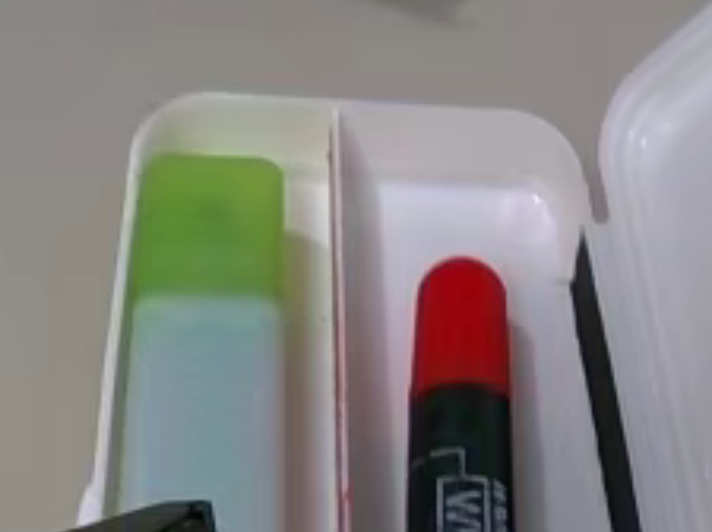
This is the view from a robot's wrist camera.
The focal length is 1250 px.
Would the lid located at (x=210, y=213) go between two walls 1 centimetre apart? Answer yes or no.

no

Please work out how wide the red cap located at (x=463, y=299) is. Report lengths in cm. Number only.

1.6

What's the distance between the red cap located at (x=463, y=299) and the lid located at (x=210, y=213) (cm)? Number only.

4.8

